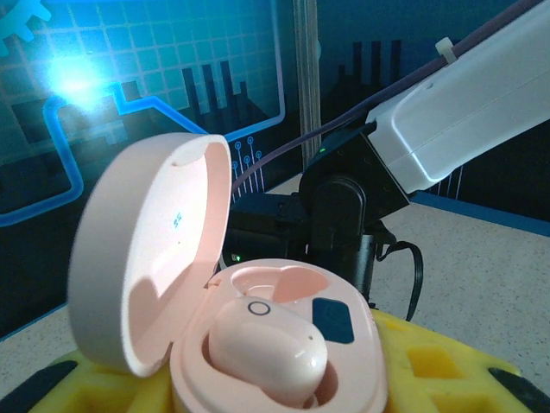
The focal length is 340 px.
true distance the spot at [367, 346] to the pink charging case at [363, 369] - 0.2 in.
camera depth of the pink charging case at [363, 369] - 2.2 in.
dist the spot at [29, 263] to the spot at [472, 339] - 24.0 in.
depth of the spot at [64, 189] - 19.8 in.
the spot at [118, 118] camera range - 21.0 in.
